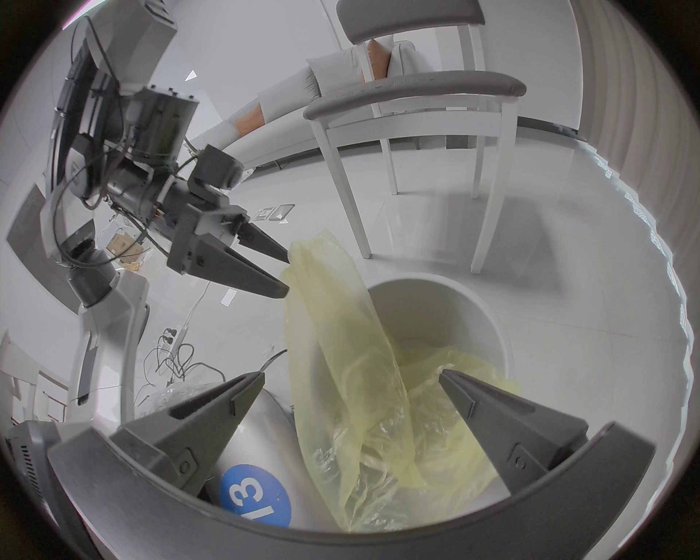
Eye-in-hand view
How far is point (240, 279) from where the picture was taken?
Answer: Approximately 5.0 inches.
Compare point (310, 137) with point (187, 366): which one is closer to the camera?
Answer: point (187, 366)
Give me the depth of point (295, 225).
Answer: I'd say 34.1 inches.
Say the depth of point (332, 146).
Answer: The camera is 13.2 inches from point (332, 146).
Is point (193, 240) farther from the camera than point (469, 339)? Return a boolean.
Answer: False
